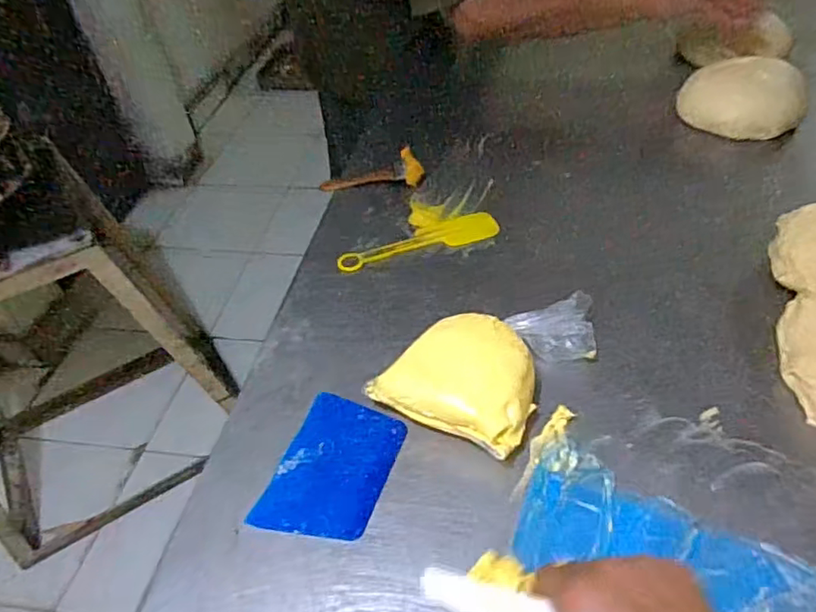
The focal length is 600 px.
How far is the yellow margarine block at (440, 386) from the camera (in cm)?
50.9
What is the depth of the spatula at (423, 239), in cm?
69.6
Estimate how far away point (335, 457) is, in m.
0.485
